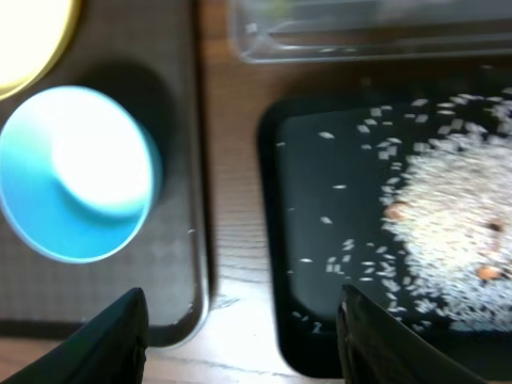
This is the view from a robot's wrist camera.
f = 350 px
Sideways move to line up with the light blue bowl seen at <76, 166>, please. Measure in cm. Left: 13.2 cm.
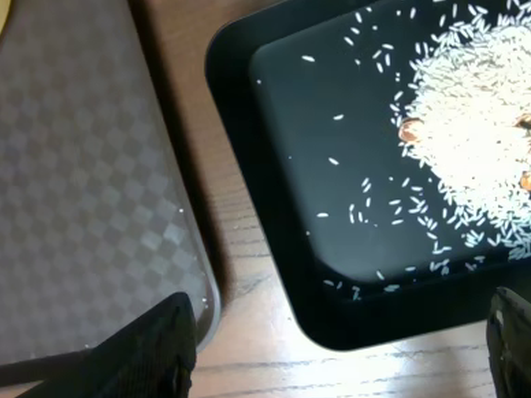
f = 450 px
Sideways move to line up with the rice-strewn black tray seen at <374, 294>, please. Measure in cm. Right: 2.5 cm.
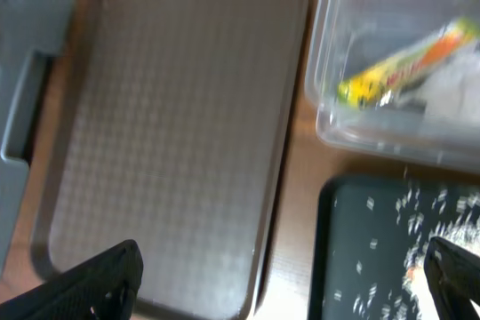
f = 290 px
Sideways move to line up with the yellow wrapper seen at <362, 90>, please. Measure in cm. Right: 7.7 cm.
